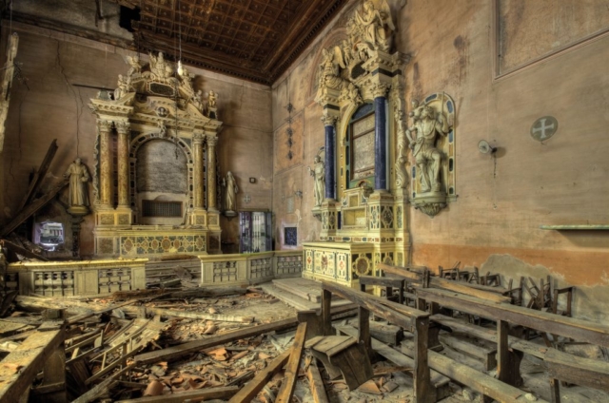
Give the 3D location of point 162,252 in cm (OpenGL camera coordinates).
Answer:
(-494, -177, -1008)

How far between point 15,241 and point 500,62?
12.3 m

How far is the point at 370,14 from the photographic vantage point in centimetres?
646

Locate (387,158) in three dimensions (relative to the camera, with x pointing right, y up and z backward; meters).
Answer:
(1.87, 0.97, -6.52)

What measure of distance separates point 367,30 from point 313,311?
20.2 feet

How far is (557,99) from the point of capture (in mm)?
3828

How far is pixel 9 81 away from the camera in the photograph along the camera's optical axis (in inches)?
301

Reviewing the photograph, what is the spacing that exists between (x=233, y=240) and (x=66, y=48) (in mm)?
8904

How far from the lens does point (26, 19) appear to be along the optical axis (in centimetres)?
937

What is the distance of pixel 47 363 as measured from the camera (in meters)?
2.15

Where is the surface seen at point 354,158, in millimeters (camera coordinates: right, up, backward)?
(1375, 1191, -7988)

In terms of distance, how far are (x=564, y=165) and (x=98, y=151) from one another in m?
12.4

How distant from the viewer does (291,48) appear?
1096 cm

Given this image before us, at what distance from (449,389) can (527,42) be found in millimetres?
4697

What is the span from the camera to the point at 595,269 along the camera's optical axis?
136 inches

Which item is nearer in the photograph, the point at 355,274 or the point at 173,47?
the point at 355,274

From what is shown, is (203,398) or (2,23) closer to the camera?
(203,398)

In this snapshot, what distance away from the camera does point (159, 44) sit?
437 inches

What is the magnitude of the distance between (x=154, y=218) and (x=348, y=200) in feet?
24.6

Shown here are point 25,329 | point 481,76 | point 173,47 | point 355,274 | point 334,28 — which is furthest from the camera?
point 173,47

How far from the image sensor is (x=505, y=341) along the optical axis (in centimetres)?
230

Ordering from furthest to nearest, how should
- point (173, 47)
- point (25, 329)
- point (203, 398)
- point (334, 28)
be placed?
point (173, 47)
point (334, 28)
point (25, 329)
point (203, 398)

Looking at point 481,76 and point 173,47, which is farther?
point 173,47
